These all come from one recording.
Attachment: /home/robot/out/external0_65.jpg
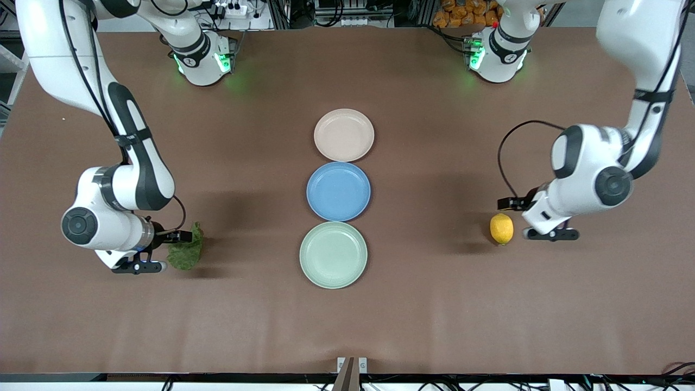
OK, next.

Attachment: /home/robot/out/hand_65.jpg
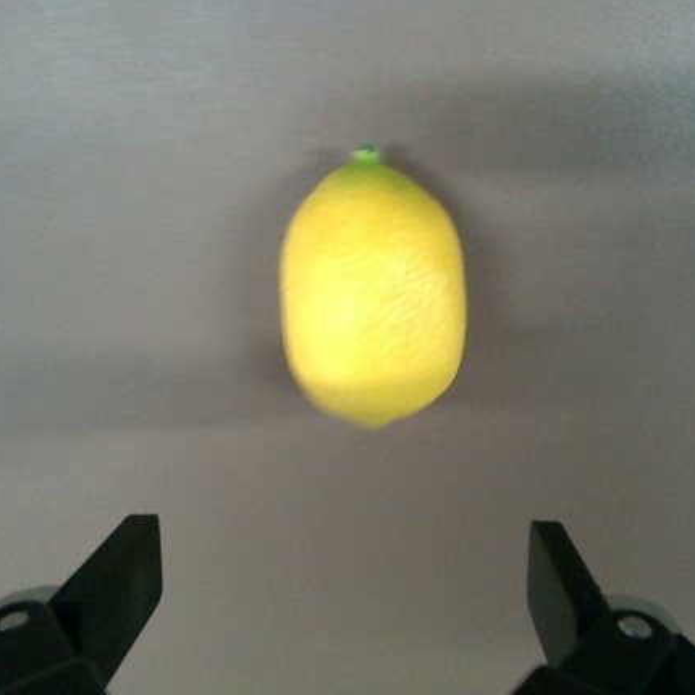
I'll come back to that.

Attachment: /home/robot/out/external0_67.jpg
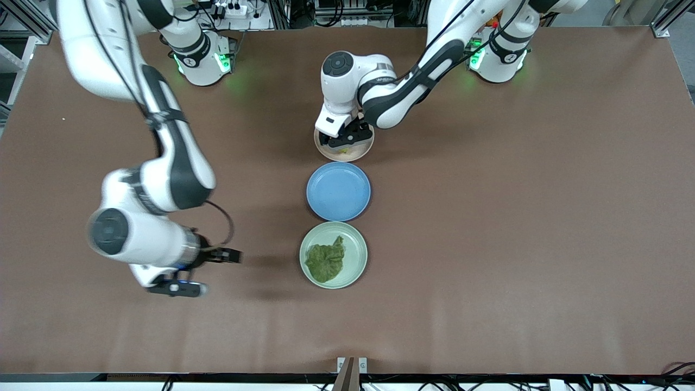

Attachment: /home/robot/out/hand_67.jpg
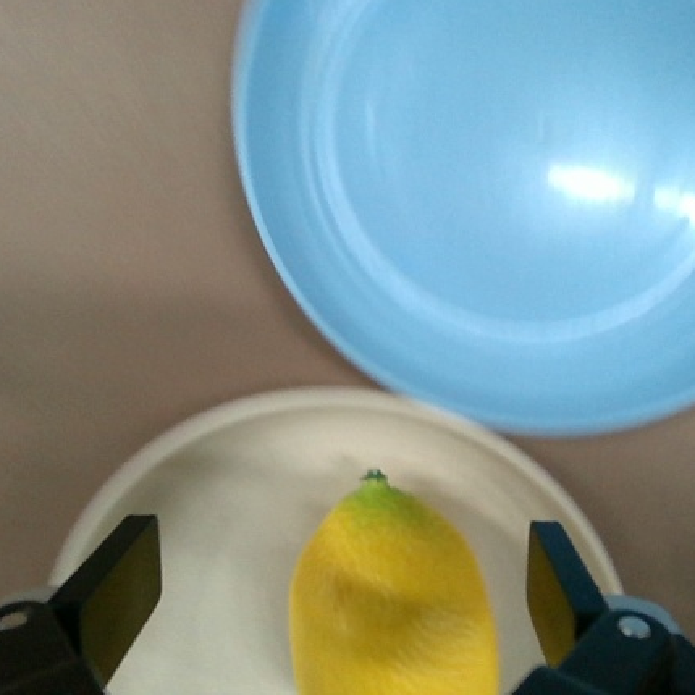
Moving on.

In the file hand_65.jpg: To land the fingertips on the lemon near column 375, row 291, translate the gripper 0.8 centimeters to the right, 6.7 centimeters up and 2.1 centimeters forward.
